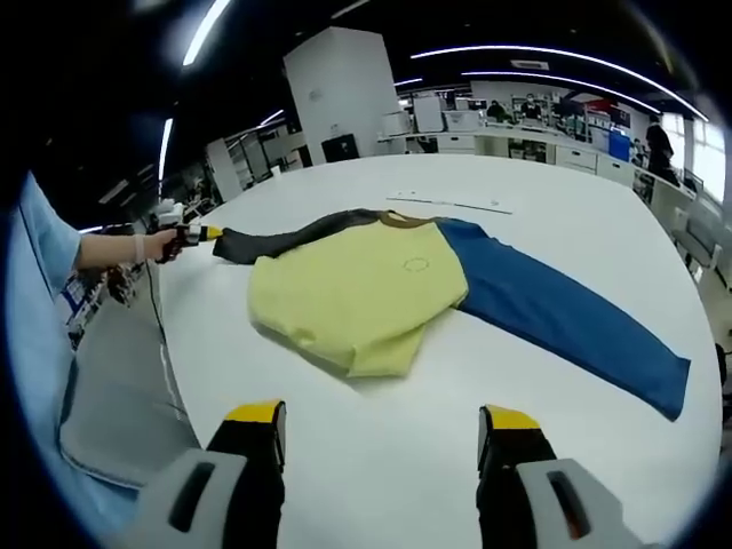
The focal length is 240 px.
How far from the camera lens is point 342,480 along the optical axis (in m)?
0.134

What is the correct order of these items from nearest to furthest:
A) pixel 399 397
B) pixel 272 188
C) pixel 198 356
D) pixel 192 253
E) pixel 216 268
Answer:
pixel 399 397
pixel 198 356
pixel 216 268
pixel 192 253
pixel 272 188

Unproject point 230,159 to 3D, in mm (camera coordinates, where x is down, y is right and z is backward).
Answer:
(-3239, -3607, -4441)

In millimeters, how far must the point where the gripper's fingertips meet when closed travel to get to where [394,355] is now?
71

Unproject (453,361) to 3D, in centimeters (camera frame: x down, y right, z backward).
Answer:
(6.1, 6.6, -19.7)

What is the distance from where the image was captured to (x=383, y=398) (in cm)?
18.4

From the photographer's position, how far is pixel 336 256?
0.360m

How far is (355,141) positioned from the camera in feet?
7.778

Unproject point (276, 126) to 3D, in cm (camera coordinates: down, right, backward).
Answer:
(-401.1, -246.4, -445.7)

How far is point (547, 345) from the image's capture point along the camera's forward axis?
179 millimetres

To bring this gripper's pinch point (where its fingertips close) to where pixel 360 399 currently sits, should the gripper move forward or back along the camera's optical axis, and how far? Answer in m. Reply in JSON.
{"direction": "forward", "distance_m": 0.059}

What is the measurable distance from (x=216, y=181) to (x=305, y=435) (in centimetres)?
633.1

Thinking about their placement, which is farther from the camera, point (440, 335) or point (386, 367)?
point (440, 335)

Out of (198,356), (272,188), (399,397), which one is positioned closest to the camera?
(399,397)

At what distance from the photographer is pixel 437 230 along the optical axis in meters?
0.356

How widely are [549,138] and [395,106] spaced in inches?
78.86

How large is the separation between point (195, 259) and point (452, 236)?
2.381 ft

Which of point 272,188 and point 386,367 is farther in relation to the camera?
point 272,188

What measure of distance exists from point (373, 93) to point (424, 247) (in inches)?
120.26

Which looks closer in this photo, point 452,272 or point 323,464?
point 323,464

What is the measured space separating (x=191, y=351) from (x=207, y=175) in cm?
611.0

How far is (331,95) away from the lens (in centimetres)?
213.2

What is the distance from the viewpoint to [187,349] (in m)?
0.277

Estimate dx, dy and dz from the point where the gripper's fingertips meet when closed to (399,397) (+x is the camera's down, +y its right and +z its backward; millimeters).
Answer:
(30, 6, -55)

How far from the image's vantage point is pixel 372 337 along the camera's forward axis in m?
0.199

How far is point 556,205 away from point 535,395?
441mm

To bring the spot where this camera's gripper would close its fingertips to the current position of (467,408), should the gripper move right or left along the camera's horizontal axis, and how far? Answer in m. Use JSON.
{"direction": "right", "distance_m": 0.057}
